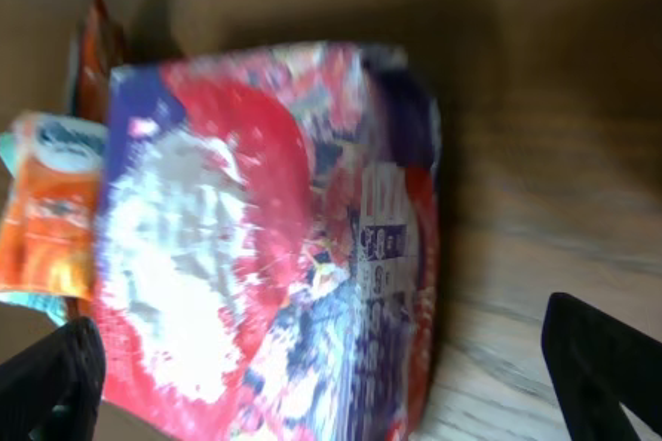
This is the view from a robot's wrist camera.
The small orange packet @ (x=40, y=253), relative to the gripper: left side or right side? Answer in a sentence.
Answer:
To reach the small orange packet @ (x=40, y=253), the hand has to go left.
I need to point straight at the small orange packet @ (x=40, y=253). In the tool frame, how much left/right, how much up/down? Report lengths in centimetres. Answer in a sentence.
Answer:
The in-plane displacement from the gripper axis to the small orange packet @ (x=40, y=253) amounts to 10.4cm to the left and 3.4cm down.
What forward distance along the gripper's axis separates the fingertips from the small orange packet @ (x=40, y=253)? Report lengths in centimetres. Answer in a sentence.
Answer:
The approach-axis offset between the TCP and the small orange packet @ (x=40, y=253) is 8.2cm.
